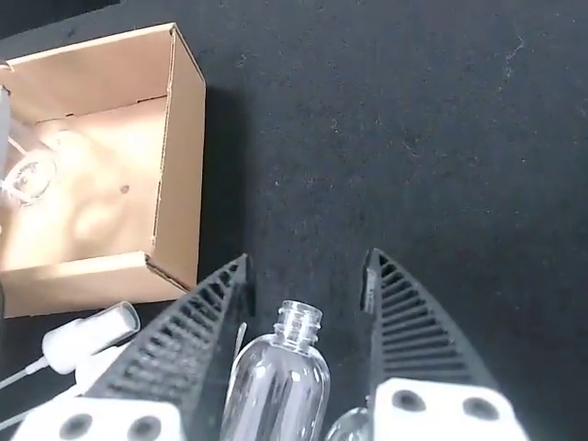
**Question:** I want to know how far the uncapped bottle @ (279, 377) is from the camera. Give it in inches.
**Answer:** 6.5 inches from the camera.

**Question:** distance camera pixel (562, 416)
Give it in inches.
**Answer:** 6.5 inches or so.

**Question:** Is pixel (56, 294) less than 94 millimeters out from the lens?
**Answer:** Nope

